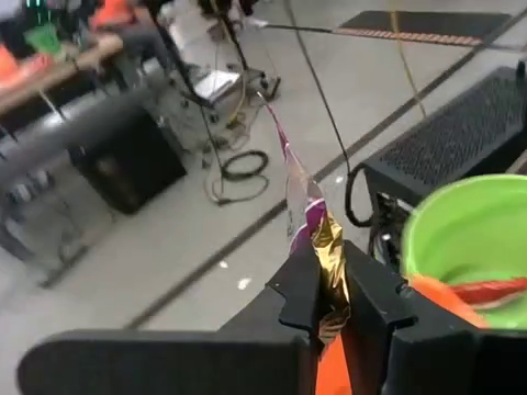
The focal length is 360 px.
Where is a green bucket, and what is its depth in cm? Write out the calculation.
Location: (42, 37)
Endpoints: (37, 26), (47, 53)
Size in pixels = √((47 − 37)² + (53 − 26)²) = 29 px
Actual size ≈ 18.5 cm
Distance = focal length × actual size / size in pixels = 360 × 18.5 / 29 = 229.7 cm
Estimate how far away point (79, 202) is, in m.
2.387
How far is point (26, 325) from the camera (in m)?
1.779
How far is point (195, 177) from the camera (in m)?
2.317
